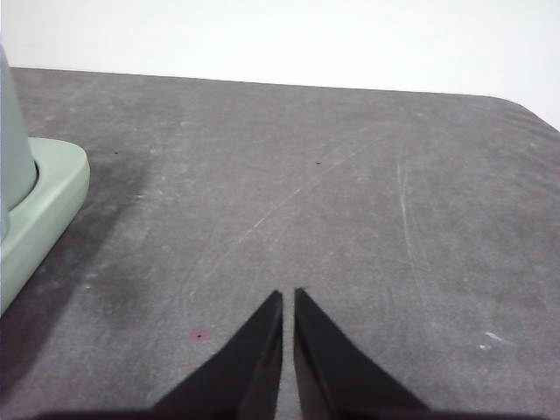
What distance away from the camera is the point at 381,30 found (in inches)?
25.31

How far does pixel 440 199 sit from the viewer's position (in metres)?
0.405

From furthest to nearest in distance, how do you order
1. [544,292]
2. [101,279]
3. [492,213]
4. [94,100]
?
[94,100], [492,213], [544,292], [101,279]

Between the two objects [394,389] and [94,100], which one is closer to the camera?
[394,389]

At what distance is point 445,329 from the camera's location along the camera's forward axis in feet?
0.873

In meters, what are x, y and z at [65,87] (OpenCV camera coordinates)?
(-0.330, -0.182, 0.591)

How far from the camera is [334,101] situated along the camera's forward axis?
2.070 ft

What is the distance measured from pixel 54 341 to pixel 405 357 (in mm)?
213

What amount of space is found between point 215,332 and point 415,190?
0.868 feet

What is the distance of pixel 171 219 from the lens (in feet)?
1.126

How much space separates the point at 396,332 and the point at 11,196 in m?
0.261

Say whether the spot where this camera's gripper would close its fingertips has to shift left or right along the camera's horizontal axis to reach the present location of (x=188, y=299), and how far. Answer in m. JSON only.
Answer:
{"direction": "left", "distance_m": 0.068}

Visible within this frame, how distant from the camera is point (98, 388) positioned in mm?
215

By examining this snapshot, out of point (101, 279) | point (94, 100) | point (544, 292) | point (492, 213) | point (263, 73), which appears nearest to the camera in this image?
point (101, 279)

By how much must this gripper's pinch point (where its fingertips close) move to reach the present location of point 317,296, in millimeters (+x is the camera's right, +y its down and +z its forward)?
(21, 33, 159)

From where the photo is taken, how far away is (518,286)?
12.06 inches

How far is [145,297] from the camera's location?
0.269 metres

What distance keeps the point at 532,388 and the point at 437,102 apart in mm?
528

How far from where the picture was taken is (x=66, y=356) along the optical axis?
229mm

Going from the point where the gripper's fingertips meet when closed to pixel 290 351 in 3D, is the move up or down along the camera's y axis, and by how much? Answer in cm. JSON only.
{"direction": "down", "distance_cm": 5.8}

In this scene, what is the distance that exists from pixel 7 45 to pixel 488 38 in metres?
0.787

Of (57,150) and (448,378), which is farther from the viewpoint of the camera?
(57,150)

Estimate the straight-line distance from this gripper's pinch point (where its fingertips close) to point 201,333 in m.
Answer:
0.145

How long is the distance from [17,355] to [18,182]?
0.107 meters

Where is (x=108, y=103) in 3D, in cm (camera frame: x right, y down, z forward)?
(-24.8, -14.6, 55.0)

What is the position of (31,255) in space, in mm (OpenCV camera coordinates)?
(-157, 28, 244)

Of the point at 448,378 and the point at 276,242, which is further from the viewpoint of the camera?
the point at 276,242
